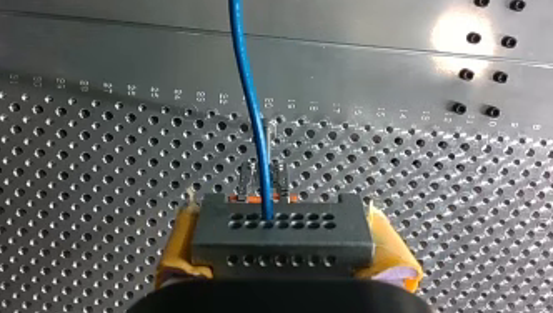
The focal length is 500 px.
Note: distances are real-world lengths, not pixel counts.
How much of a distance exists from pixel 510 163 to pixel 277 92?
22.3cm

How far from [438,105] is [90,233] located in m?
0.342

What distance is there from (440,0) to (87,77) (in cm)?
30.4

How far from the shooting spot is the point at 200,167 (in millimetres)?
460

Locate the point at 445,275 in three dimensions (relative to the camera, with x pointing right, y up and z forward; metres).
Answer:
(0.167, -0.117, 0.497)

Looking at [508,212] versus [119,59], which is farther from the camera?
[508,212]

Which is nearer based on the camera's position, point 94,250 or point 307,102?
point 307,102

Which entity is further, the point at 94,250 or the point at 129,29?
the point at 94,250

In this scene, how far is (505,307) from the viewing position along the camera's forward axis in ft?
1.665

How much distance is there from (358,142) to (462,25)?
0.130 m

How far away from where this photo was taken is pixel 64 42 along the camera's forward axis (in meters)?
0.422

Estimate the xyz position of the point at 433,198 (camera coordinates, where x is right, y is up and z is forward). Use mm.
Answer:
(147, -40, 470)

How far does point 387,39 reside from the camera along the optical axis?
425mm

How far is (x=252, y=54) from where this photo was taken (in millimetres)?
426

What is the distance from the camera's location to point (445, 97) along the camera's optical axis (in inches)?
17.35

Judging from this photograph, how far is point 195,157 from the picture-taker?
1.491ft

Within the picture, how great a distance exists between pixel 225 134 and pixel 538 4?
285 millimetres

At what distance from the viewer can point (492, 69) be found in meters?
0.434

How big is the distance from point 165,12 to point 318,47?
5.16 inches

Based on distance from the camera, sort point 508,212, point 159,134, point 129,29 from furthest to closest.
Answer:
point 508,212 > point 159,134 > point 129,29

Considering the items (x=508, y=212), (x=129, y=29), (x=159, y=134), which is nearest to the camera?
(x=129, y=29)

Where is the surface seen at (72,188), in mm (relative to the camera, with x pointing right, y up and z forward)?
(-188, -30, 463)

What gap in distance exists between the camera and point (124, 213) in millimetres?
470
